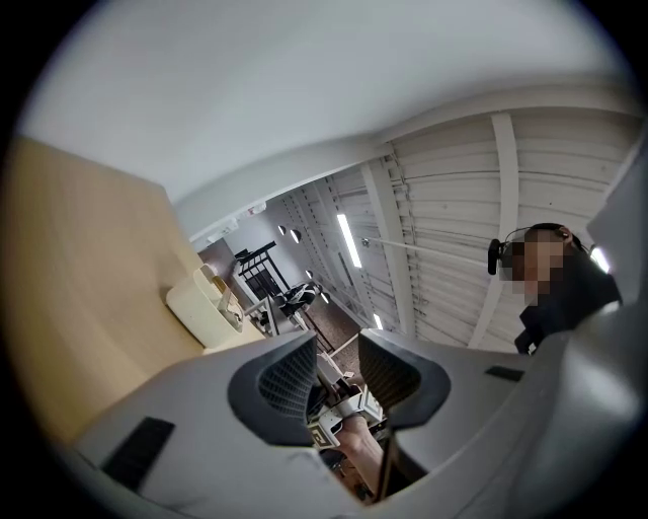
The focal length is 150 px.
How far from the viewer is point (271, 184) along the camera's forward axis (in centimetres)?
110.4

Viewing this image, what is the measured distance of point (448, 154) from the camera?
96.2 cm

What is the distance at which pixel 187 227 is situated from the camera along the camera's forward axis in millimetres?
896

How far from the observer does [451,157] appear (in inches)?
37.62

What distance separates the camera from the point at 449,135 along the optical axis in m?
0.85
